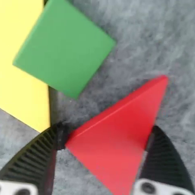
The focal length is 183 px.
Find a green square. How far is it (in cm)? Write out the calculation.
Pixel: (65, 46)
Opposite edges: (45, 82), (85, 16)
Apparent size = √((85 − 45)² + (82 − 16)²) = 77 px
Actual size ≈ 3.6 cm
Depth = focal length × actual size ÷ apparent size = 183 × 3.6 ÷ 77 = 8.6 cm
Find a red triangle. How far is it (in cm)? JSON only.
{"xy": [116, 122], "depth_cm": 10.2}
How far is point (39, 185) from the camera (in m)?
0.077
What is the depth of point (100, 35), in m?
0.086
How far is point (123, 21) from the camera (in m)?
0.091
